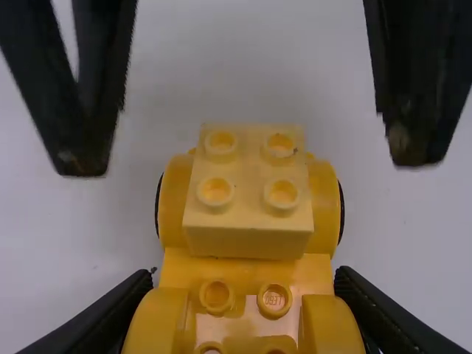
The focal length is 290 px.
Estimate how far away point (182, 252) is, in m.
0.089
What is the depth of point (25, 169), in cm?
12.7
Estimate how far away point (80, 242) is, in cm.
11.0
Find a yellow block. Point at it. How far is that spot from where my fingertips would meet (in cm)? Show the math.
Where the fingertips would meet: at (243, 284), depth ≈ 9.5 cm
Yellow block: at (248, 210), depth ≈ 7.4 cm
Ahead = object depth - fingertip depth = 7.4 - 9.5 = -2.1 cm
Right of the fingertips ≈ 0.1 cm
Down from the fingertips ≈ -2.7 cm
Straight-line distance = √(ahead² + right² + down²) = √((-2.1)² + 0.1² + (-2.7)²) = 3.4 cm
